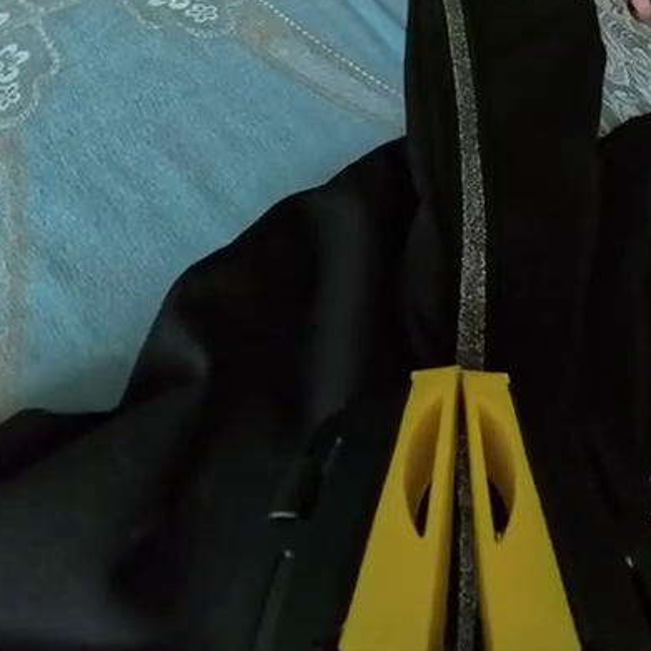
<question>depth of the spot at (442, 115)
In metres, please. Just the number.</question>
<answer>0.267</answer>
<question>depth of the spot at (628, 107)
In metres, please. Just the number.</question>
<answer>0.358</answer>
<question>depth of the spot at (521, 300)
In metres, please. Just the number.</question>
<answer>0.242</answer>
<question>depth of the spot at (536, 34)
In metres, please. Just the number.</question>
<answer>0.334</answer>
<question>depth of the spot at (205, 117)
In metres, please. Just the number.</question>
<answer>0.258</answer>
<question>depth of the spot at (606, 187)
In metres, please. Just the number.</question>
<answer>0.304</answer>
